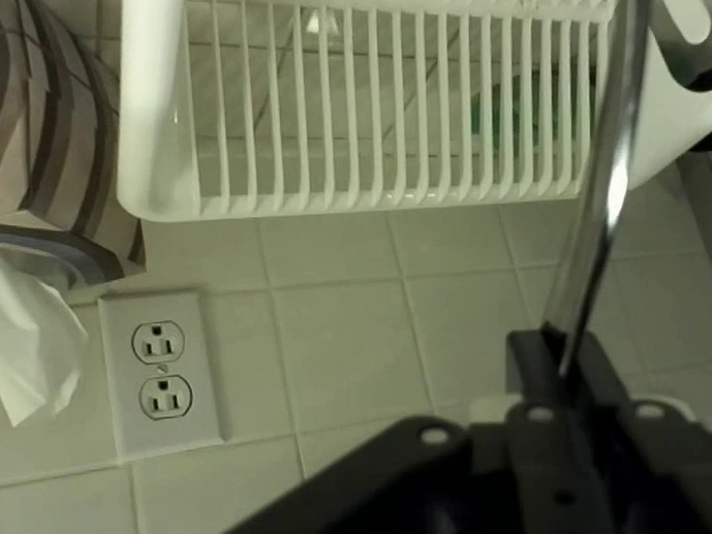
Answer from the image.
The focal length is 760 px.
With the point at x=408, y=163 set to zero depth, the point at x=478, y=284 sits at 17 centimetres.
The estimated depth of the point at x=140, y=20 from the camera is 28 centimetres.
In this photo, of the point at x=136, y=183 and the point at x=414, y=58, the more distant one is the point at x=414, y=58.
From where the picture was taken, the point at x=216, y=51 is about 41 centimetres away.
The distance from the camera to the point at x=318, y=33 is 45 centimetres.
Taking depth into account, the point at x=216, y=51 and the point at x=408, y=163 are 14 centimetres apart.
